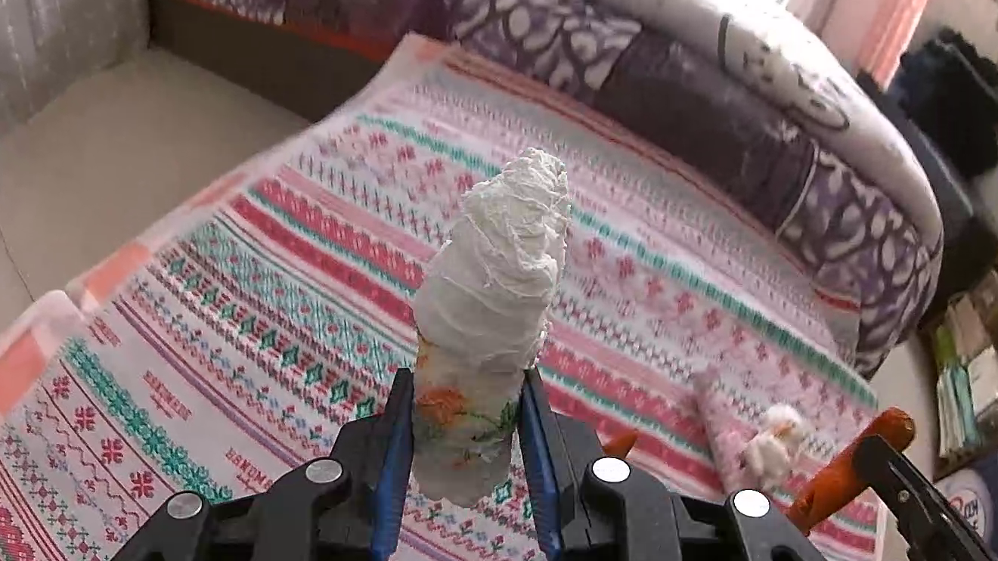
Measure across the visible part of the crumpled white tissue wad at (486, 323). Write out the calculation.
True size ≈ 2.9 cm
Edges: (412, 304), (543, 339)
Size in the image = √((543 − 412)² + (339 − 304)²) = 136 px
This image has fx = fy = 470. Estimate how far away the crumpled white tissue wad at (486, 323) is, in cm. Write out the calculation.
Distance from the camera = focal length × true size / size in the image = 470 × 2.9 / 136 = 10.0 cm
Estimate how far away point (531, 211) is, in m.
0.10
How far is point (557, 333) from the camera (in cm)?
31.2
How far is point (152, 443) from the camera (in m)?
0.20
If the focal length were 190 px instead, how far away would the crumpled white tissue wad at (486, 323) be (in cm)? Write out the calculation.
Distance from the camera = focal length × true size / size in the image = 190 × 2.9 / 136 = 4.1 cm
